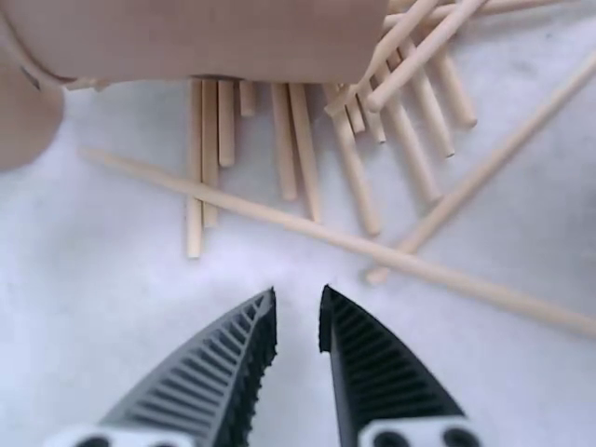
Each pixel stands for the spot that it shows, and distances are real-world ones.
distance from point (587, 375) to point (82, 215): 8.5 inches.
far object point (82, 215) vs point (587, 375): Point (82, 215).
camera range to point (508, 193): 6.6 inches.
